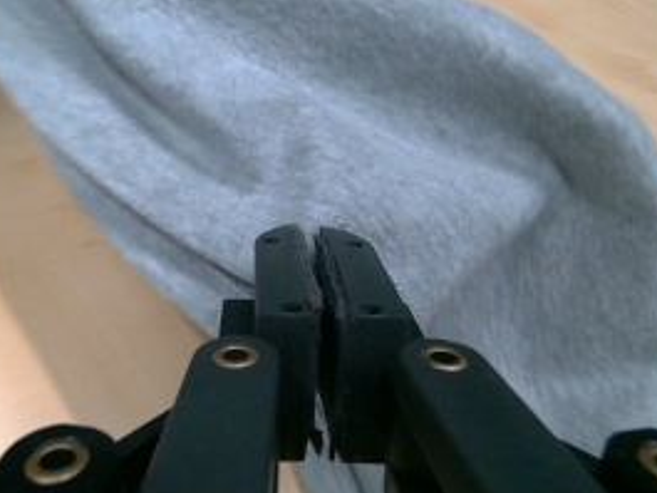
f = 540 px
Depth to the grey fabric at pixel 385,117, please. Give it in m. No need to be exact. 0.14m
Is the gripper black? Yes, it is black.
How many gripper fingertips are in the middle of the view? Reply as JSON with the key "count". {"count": 2}
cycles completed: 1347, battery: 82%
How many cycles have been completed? 1347 cycles have been completed.
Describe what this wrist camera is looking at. A black two-finger gripper points at a piece of soft, heather grey fabric. The fabric lies in loose folds on a light wood-coloured surface.
